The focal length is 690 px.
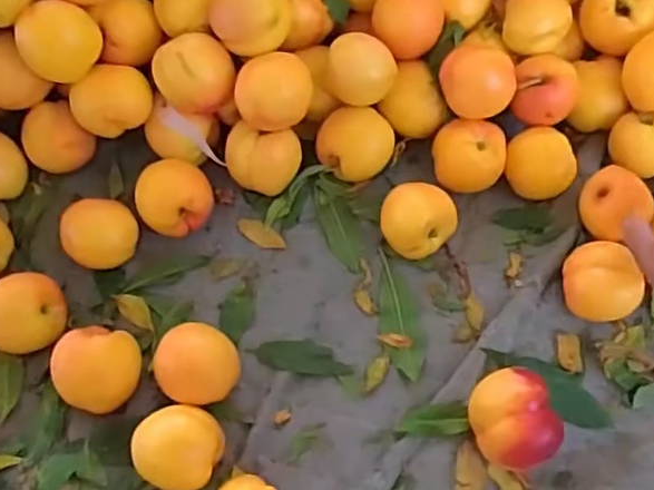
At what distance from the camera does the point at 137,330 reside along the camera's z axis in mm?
588

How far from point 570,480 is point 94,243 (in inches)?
16.46

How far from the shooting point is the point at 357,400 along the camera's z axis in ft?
1.823

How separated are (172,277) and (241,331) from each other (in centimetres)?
7.6

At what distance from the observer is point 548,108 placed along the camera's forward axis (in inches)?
22.99

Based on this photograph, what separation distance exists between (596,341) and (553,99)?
0.672ft

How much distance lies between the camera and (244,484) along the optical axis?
0.489 metres

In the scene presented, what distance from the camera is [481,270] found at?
23.17 inches

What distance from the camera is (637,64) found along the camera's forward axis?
57.3 centimetres

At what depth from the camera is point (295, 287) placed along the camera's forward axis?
1.931 feet

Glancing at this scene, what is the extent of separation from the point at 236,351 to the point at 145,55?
0.263 m

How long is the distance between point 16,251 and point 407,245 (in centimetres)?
33.8

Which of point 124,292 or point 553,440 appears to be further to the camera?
point 124,292

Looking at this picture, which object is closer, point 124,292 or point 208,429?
point 208,429

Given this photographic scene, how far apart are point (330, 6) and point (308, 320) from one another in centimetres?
27.2

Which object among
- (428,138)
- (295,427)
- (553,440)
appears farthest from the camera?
(428,138)

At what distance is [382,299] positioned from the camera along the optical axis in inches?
23.01

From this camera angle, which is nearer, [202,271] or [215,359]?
[215,359]

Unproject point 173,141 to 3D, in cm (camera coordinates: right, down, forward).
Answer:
(-13.3, -8.9, 60.5)

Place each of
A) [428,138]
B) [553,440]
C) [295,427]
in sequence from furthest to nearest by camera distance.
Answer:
[428,138] → [295,427] → [553,440]

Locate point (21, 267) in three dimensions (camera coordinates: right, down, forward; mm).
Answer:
(-265, 20, 611)

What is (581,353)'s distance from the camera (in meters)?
0.550

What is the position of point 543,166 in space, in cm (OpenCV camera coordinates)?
(18.7, -6.8, 59.5)
